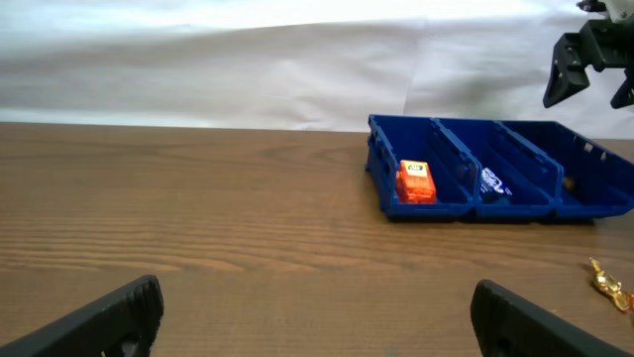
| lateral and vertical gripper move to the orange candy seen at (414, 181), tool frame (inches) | right: 4.3, down: 4.1 |
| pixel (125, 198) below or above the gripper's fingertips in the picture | above |
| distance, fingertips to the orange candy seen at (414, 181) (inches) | 12.8 |
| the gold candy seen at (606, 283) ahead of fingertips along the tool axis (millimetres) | 183 |
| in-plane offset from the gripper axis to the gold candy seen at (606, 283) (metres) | right: 0.281, down: 0.158 |
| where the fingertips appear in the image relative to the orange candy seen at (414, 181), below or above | below |
